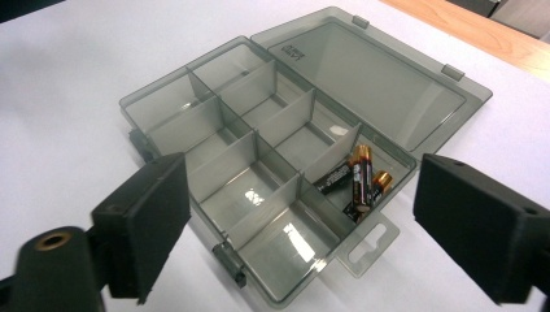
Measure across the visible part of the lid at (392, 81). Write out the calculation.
Actual size ≈ 20.6 cm
Edge pixels: (302, 17), (458, 127)
Apparent size = √((458 − 302)² + (127 − 17)²) = 191 px
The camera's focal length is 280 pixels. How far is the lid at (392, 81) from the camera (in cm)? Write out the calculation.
Depth = focal length × actual size / apparent size = 280 × 20.6 / 191 = 30.2 cm
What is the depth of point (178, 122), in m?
0.22
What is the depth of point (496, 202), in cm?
6.8
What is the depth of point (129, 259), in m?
0.06
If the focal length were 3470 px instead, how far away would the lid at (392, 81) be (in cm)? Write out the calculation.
Depth = focal length × actual size / apparent size = 3470 × 20.6 / 191 = 374.3 cm
